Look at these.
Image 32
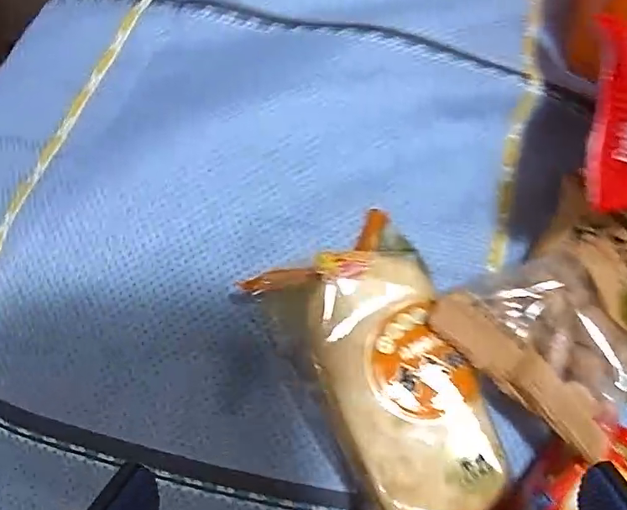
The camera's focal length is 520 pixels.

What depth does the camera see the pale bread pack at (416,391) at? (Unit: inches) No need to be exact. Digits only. 5
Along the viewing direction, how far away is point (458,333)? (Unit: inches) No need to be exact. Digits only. 5
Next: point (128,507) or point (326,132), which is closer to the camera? point (128,507)
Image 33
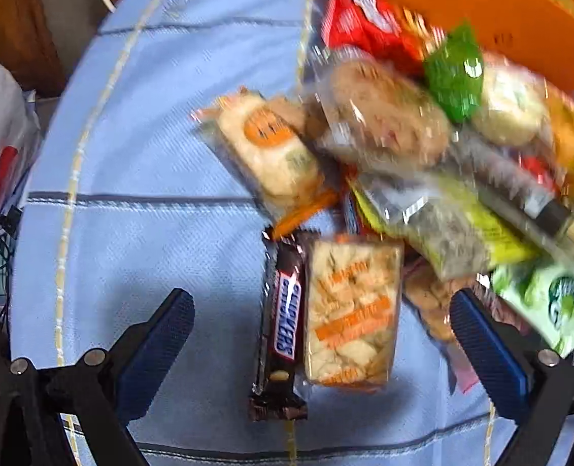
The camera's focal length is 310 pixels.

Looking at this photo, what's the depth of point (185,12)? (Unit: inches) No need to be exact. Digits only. 9
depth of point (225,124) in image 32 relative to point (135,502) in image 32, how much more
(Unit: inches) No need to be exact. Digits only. 3
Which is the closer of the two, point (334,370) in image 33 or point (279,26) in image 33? point (334,370) in image 33
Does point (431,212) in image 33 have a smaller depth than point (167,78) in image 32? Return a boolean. True
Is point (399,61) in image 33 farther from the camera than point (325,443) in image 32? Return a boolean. True
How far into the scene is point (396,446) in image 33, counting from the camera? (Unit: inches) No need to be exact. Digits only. 6
